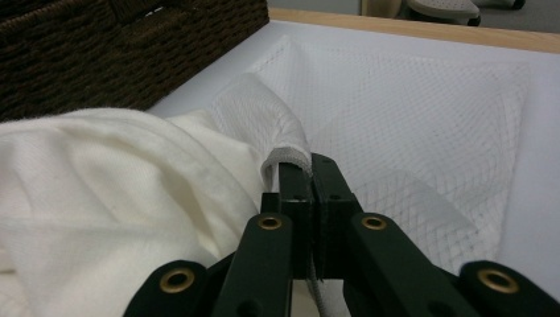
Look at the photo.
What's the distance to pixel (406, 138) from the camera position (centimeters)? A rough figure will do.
23 centimeters
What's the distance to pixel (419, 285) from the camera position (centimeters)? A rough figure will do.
5 centimeters
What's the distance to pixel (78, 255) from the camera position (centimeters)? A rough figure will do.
10 centimeters
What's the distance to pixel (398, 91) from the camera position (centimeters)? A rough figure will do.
27 centimeters
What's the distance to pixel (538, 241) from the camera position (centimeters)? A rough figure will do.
16 centimeters
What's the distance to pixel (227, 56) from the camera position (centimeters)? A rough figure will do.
38 centimeters
